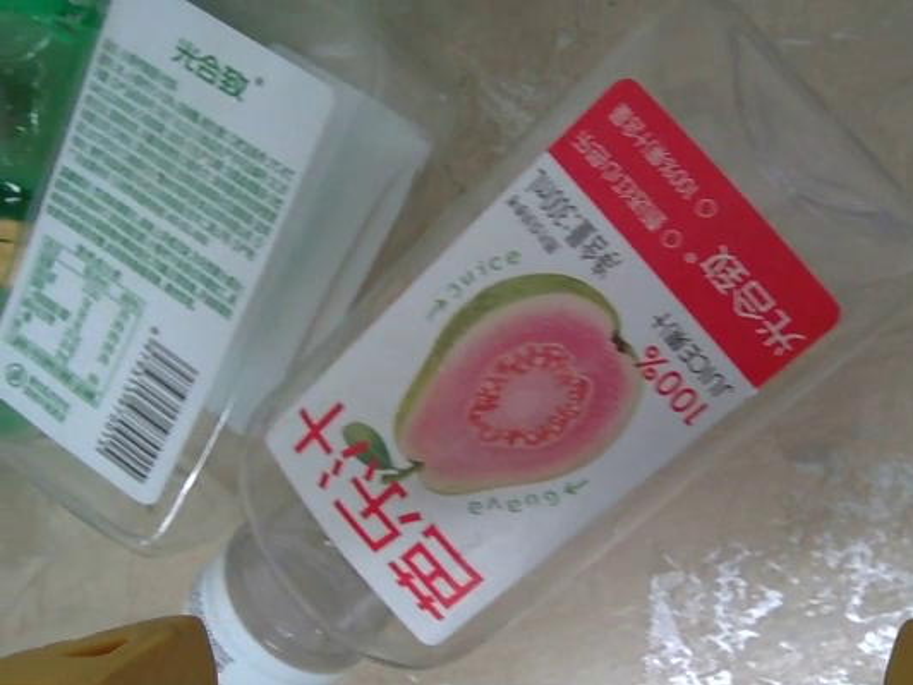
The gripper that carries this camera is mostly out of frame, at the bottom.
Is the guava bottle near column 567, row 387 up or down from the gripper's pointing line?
Up

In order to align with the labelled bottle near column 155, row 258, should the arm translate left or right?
Left

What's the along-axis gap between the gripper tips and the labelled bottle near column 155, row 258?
0.063 m

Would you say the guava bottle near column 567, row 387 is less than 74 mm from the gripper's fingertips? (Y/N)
Y

